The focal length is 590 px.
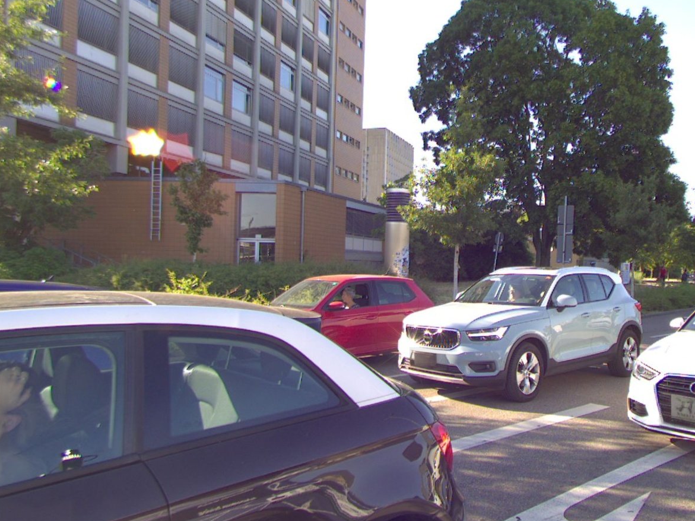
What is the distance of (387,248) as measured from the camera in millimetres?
22521

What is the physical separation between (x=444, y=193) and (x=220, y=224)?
53.2ft

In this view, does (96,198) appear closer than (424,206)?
No

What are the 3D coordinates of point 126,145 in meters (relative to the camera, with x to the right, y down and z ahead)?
(-12.46, -6.30, 34.86)

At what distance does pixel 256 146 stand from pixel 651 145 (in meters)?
28.8

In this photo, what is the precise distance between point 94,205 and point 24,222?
367 centimetres

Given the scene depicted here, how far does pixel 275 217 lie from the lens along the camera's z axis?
90.8ft

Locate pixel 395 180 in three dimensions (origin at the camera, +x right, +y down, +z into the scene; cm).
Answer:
(228, -356, 2704)

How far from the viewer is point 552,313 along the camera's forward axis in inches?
287

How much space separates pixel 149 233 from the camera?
29482 millimetres

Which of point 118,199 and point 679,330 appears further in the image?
point 118,199

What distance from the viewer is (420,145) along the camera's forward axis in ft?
49.1

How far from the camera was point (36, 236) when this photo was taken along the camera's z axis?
31744 mm

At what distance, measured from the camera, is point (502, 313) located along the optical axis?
6.97 m

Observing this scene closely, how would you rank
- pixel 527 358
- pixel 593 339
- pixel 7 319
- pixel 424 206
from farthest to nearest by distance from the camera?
pixel 424 206 → pixel 593 339 → pixel 527 358 → pixel 7 319

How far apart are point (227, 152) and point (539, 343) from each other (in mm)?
39409

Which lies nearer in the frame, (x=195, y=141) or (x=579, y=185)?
(x=579, y=185)

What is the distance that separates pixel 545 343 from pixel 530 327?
1.47 ft

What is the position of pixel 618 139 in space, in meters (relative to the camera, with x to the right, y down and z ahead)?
(14.86, -6.39, 31.19)

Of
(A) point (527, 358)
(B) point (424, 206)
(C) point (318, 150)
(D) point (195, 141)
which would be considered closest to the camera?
(A) point (527, 358)

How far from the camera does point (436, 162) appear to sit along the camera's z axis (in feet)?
50.7

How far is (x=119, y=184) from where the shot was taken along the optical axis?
1192 inches

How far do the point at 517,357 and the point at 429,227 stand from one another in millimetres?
8601
